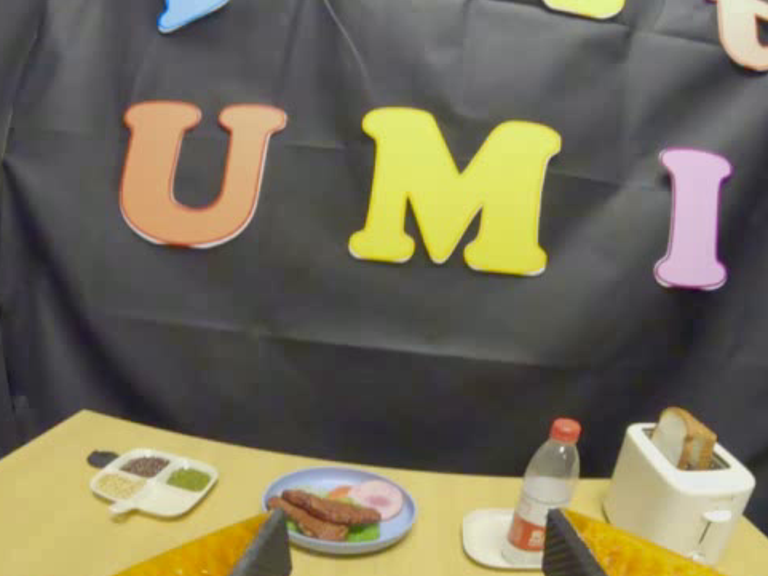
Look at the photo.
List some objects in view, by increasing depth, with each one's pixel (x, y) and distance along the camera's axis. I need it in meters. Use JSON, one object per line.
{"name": "white toaster", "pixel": [695, 514], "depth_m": 0.467}
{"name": "plastic bottle", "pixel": [551, 474], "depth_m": 0.515}
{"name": "bread slice", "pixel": [680, 437], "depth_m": 0.571}
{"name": "white divided seasoning dish", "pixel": [155, 495], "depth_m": 0.572}
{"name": "white tray", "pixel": [484, 532], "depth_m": 0.609}
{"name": "colorful foam letter", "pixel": [149, 208], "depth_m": 0.877}
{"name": "colorful foam letter", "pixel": [690, 260], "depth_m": 0.881}
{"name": "colorful foam letter", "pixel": [415, 168], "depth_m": 0.887}

